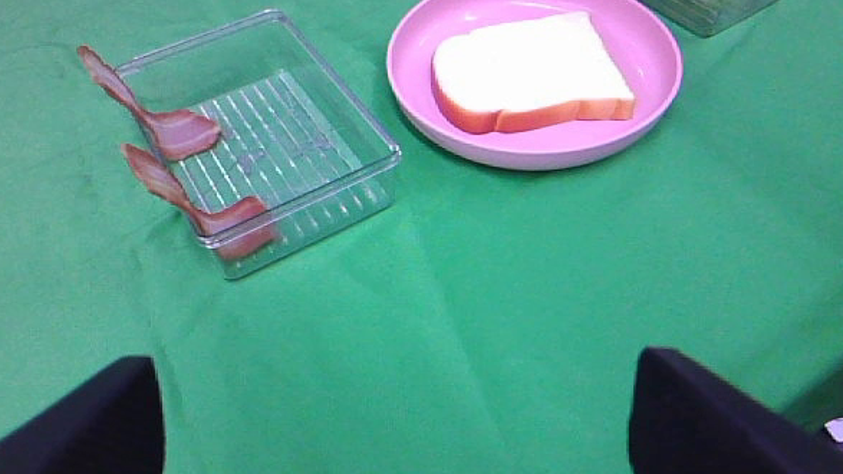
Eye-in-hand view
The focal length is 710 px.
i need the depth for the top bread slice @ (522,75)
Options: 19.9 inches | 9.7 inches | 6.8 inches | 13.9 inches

19.9 inches

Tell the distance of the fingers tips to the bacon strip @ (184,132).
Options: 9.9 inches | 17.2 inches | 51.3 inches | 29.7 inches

17.2 inches

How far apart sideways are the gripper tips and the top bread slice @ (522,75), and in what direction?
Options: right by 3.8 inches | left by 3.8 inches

right by 3.8 inches

